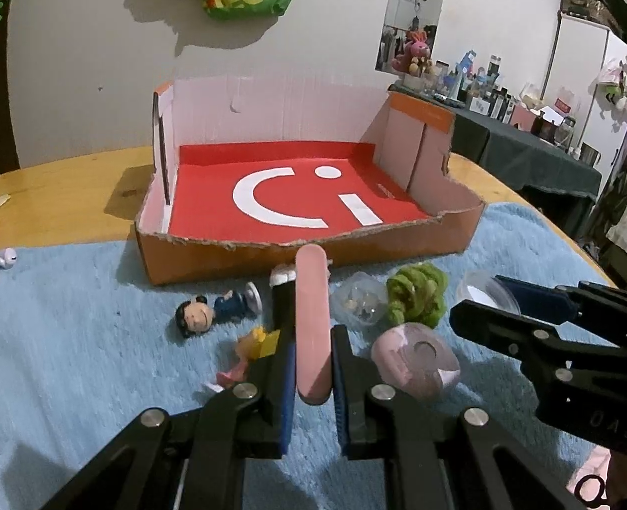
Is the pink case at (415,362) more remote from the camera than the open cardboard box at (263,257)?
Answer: no
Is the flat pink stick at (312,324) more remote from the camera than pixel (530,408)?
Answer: no
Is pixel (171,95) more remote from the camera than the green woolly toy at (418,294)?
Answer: yes
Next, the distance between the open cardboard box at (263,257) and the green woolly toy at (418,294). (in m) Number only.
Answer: 0.097
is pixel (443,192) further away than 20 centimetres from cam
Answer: yes
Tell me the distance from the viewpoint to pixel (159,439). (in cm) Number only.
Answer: 5.7
